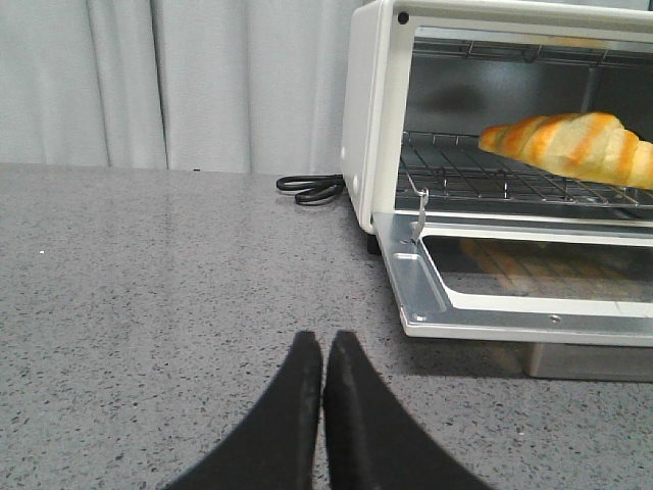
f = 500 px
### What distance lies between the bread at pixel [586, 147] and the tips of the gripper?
Approximately 14.0 inches.

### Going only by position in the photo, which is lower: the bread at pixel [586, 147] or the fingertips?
The fingertips.

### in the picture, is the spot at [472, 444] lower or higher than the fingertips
Lower.

